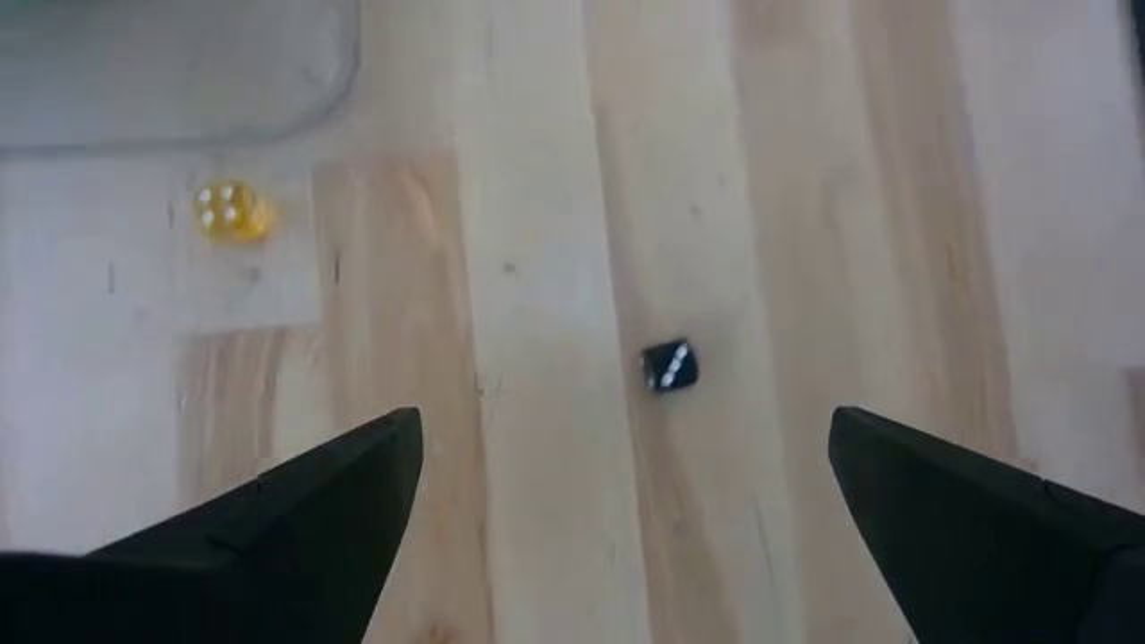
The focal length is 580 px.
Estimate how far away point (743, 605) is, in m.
0.17
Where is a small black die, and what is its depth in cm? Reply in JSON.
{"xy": [670, 365], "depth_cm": 16.4}
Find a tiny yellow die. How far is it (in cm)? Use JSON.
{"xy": [233, 211], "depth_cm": 16.5}
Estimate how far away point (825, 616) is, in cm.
17.4
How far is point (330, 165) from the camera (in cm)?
17.3
